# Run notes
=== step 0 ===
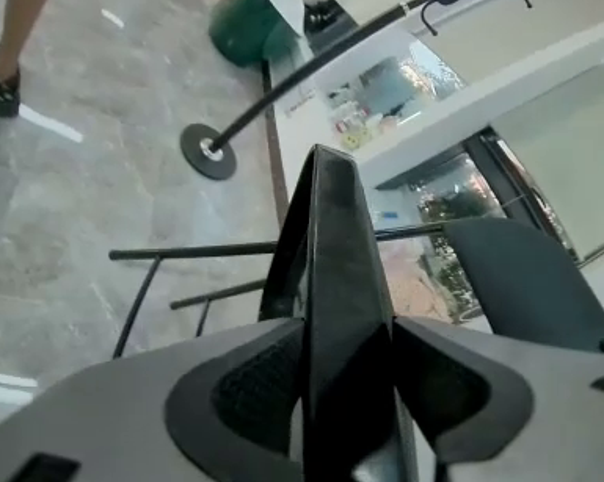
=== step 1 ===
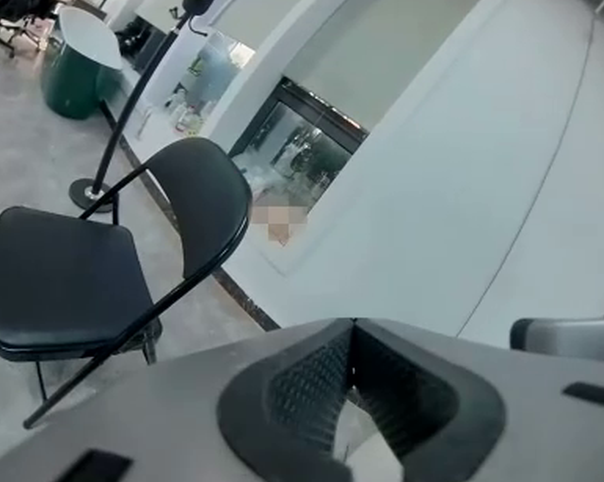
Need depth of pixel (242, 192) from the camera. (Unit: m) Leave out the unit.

0.50

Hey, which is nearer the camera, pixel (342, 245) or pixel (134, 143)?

pixel (342, 245)

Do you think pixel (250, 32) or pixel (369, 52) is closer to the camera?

pixel (369, 52)

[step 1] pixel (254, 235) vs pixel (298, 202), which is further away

pixel (298, 202)

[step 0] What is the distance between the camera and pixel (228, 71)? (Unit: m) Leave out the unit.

1.40

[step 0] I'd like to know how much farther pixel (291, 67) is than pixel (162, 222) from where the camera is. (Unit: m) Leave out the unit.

0.80

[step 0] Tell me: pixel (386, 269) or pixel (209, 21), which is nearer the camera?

pixel (386, 269)

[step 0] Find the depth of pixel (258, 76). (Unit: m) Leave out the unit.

1.75

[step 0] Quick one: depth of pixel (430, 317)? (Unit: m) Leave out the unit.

0.75

